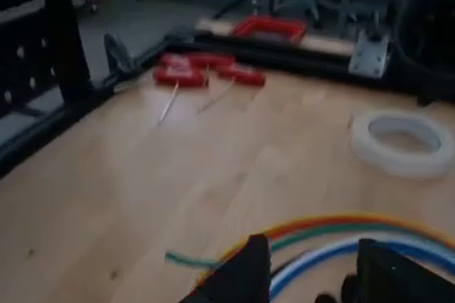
<question>To back off from the metal bar at [66, 51], should the gripper head left or right in the camera's view?</question>
<answer>right</answer>
<question>Rotating the picture 90 degrees counterclockwise, which would sit farther right, the metal bar at [66, 51] or the white tape roll at [404, 164]?</question>
<answer>the white tape roll</answer>
<question>If this photo were printed as a transparency, would the metal bar at [66, 51] appear on the left or right when viewed face-up?</question>
<answer>left</answer>
<question>Trimming the image from the bottom edge upward, which of the metal bar at [66, 51] or the white tape roll at [404, 164] stays visible longer?</question>
<answer>the metal bar</answer>
